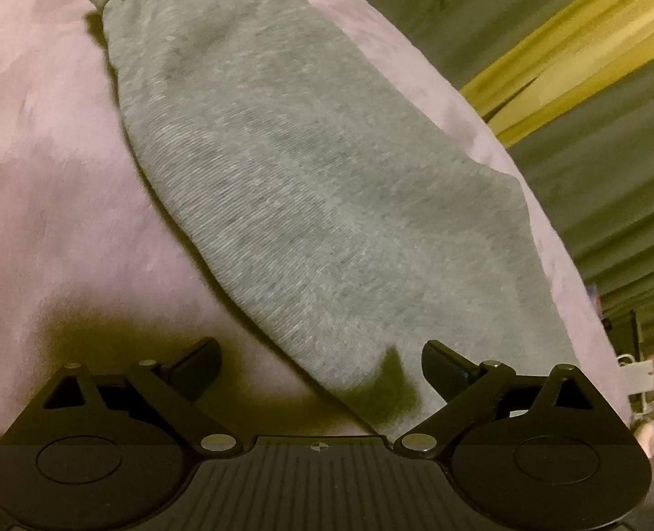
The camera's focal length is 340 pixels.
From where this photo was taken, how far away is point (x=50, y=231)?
11.0 cm
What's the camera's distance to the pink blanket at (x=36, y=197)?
10.7 cm
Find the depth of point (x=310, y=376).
15.9 cm
